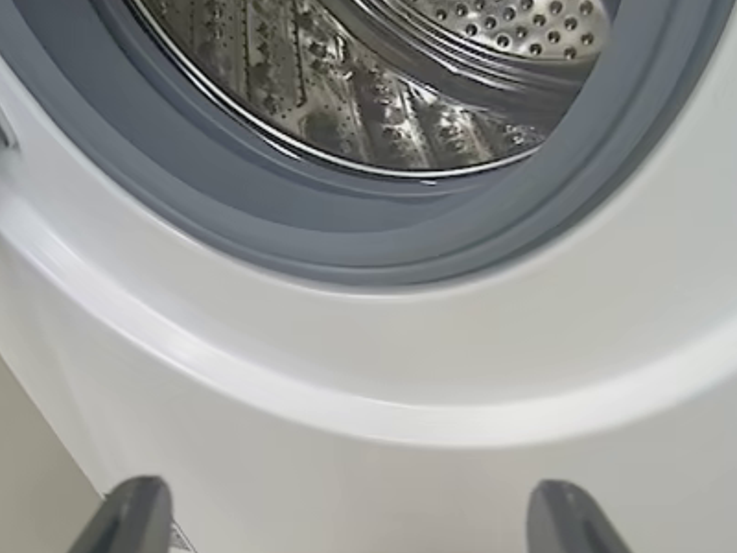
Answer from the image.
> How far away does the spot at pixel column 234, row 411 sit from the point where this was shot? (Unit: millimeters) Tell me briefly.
Roughly 485 millimeters from the viewpoint.
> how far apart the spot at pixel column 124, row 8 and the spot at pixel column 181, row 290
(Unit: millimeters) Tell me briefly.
Approximately 139 millimeters.
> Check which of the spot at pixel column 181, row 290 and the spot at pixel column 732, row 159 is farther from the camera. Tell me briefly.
The farther one is the spot at pixel column 181, row 290.
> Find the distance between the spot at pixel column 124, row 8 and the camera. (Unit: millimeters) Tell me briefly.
Looks like 442 millimeters.
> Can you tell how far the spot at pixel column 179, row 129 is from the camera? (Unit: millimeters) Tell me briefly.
Roughly 433 millimeters from the viewpoint.
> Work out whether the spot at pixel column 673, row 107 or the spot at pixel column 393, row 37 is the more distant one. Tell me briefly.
The spot at pixel column 393, row 37 is more distant.
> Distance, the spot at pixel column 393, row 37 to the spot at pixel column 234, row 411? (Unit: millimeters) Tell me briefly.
Just about 279 millimeters.
